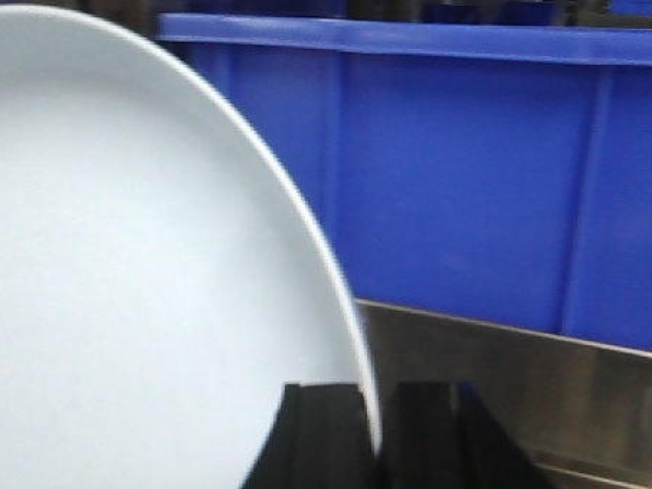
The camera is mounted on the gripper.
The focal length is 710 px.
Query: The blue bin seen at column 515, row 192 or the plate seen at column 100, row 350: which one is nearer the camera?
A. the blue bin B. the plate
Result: B
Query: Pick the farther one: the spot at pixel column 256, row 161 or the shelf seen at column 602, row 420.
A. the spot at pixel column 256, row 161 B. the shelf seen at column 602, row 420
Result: B
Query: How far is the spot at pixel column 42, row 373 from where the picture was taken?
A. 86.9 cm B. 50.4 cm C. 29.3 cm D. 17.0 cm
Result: D
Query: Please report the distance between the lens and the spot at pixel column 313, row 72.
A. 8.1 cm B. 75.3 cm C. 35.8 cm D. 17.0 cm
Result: C
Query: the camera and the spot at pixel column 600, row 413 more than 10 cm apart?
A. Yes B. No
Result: A
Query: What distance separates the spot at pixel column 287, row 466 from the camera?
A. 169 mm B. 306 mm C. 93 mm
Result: C
